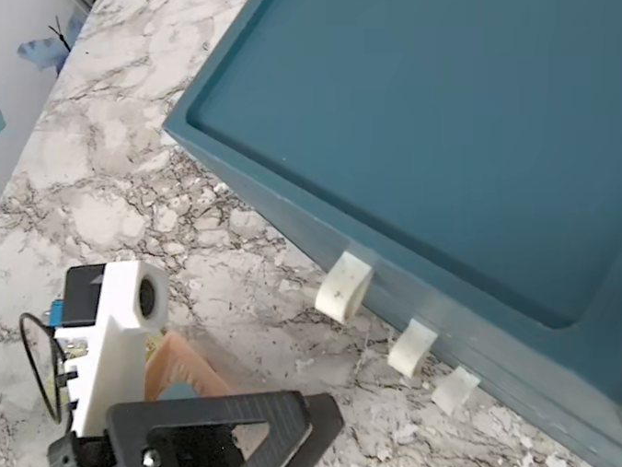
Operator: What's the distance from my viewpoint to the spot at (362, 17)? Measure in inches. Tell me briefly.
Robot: Close to 8.8 inches.
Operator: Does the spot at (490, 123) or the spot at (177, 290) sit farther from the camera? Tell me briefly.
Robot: I think the spot at (177, 290).
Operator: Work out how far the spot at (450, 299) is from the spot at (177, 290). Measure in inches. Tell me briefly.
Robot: I get 15.2 inches.
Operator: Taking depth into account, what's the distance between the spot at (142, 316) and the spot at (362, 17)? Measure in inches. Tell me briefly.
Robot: I get 6.5 inches.
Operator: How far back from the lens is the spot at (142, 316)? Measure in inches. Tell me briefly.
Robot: It's 11.6 inches away.
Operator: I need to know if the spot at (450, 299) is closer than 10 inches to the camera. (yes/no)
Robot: Yes.
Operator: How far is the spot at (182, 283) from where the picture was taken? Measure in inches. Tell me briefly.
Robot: 20.4 inches.
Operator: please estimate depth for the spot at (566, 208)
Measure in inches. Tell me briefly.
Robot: About 6.4 inches.
